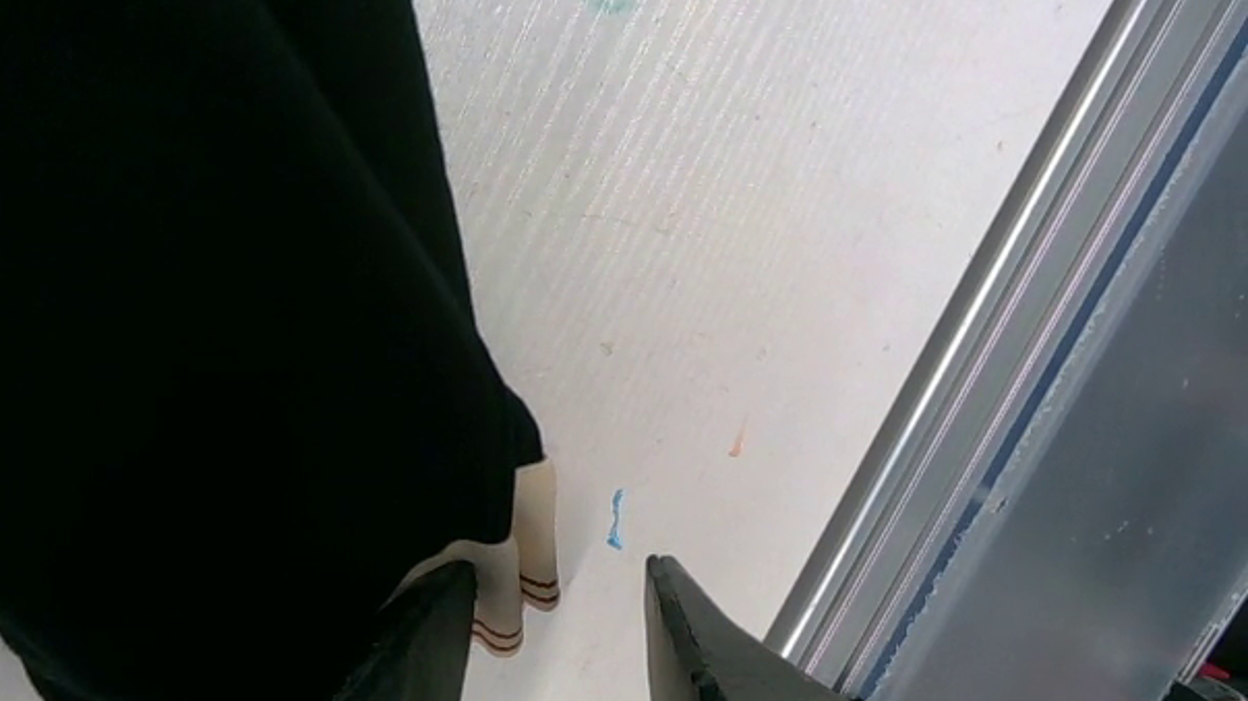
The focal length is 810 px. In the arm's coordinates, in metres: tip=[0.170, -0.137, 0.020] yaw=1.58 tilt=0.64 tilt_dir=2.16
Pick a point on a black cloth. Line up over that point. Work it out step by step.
Black cloth: at (220, 404)
Spot straight below the gripper: (523, 536)
Gap right in the image ≈ -0.049 m
Gap up in the image ≈ 0.046 m
Image right, in the arm's axes = (cos(yaw), sin(yaw)) = (cos(1.58), sin(1.58)) = (-0.009, 1.000)
Image up, in the arm's axes = (-sin(yaw), cos(yaw)) = (-1.000, -0.009)
Move = gap right * image right + gap up * image up = -0.049 * (-0.009, 1.000) + 0.046 * (-1.000, -0.009) = (-0.046, -0.049) m
Goal = tip + move = (0.170, -0.137) + (-0.046, -0.049) = (0.124, -0.186) m
Distance to move = sqrt((-0.046)^2 + (-0.049)^2) = 0.067 m
Lined up before the move (within 0.02 m)? 0.067 >= 0.02, so no
